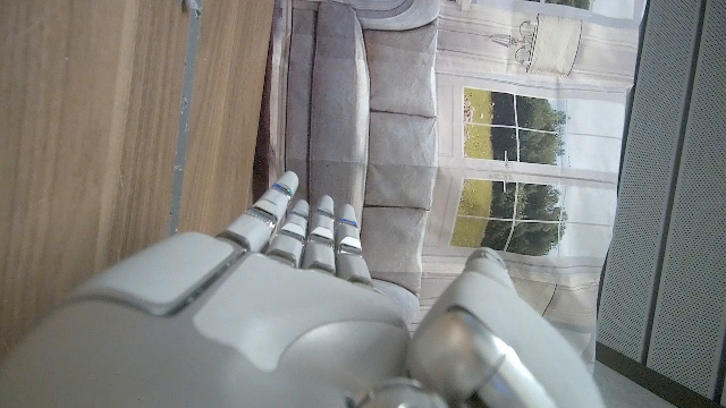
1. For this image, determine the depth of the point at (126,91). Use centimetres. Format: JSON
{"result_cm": 18.6}
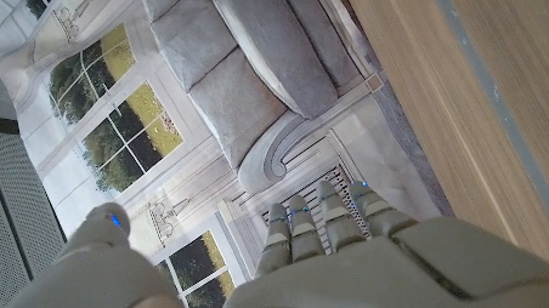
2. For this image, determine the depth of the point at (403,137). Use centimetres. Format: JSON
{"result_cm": 52.1}
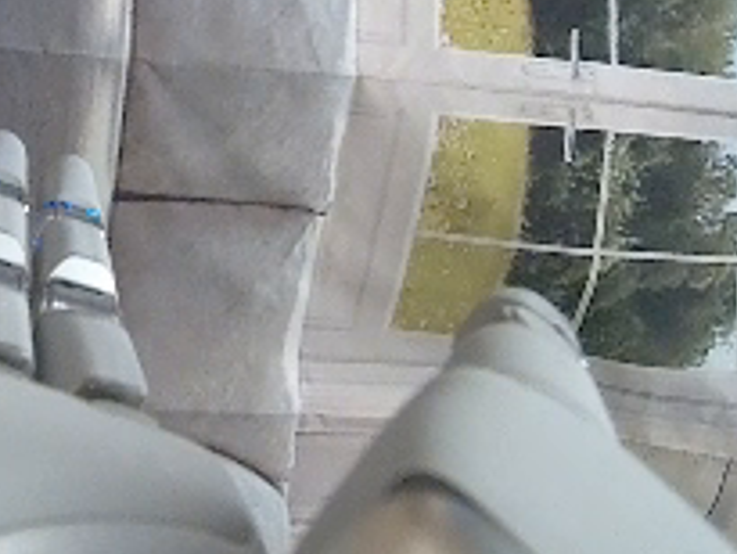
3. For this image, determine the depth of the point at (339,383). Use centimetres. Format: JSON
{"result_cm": 62.9}
